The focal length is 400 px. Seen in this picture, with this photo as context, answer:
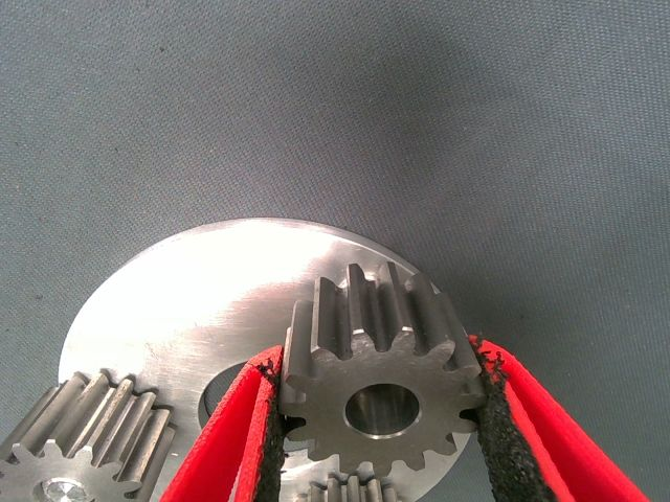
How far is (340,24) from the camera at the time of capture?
9.6 centimetres

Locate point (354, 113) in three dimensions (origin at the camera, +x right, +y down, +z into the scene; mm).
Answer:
(3, -34, 104)

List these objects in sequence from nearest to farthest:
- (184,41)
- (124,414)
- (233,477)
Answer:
(233,477), (184,41), (124,414)

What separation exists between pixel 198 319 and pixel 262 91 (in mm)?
66

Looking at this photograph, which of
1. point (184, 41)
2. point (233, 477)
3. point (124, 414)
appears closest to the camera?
point (233, 477)

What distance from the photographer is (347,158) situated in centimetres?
10.9

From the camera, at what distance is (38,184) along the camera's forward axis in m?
0.107

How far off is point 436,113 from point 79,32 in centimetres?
8.9

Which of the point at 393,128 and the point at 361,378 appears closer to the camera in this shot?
the point at 361,378

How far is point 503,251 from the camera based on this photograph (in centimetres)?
12.4

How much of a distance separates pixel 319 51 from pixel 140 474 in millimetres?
121

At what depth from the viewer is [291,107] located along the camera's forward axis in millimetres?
103

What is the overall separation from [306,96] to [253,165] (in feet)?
0.075

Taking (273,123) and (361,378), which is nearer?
(361,378)

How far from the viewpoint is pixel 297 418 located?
82 millimetres

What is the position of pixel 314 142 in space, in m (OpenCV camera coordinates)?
(-0.007, -0.027, 0.107)

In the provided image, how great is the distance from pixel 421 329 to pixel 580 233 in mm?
76

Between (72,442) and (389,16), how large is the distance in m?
0.135

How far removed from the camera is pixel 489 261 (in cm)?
12.5

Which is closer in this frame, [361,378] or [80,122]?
[361,378]

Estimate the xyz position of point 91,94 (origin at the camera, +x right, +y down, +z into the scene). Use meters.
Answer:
(-0.062, -0.038, 0.099)

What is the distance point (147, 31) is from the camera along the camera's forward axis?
3.72 inches

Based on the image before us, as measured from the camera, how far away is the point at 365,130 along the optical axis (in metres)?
0.106
